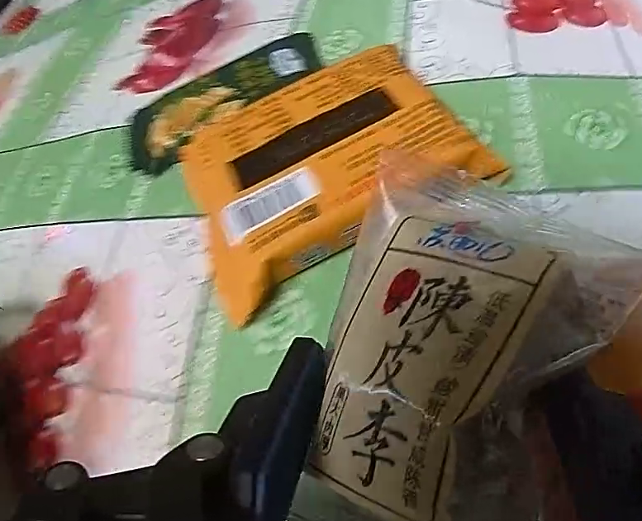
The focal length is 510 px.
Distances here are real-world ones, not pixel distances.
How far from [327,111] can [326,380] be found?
0.094 metres

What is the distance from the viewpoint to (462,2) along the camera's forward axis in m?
0.210

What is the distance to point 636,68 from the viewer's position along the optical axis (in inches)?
6.36

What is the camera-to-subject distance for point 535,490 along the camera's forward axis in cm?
10.0

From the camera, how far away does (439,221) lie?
0.344 feet

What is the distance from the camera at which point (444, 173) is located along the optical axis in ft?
0.408

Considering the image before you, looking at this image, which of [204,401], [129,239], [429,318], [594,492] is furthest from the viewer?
[129,239]

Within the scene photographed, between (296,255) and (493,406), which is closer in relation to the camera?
(493,406)

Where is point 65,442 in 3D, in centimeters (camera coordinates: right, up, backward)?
(-8.7, -6.1, -14.7)

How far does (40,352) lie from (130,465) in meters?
0.063

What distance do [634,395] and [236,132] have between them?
0.147m

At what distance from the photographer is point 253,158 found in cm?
16.1

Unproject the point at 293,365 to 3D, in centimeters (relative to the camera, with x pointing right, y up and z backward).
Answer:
(-0.6, -2.2, -10.4)

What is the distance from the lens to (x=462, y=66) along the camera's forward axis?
18.5cm

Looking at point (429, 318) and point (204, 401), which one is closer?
point (429, 318)

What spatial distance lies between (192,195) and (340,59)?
0.286ft

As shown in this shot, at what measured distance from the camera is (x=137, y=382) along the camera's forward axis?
0.497 ft

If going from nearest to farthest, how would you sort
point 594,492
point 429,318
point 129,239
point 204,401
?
point 594,492 < point 429,318 < point 204,401 < point 129,239

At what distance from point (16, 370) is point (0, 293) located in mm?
44

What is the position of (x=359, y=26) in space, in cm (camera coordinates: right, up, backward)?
(1.4, 10.8, -21.9)

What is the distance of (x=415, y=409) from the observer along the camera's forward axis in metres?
0.088

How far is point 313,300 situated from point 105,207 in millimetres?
107

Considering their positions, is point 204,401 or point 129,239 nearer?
point 204,401
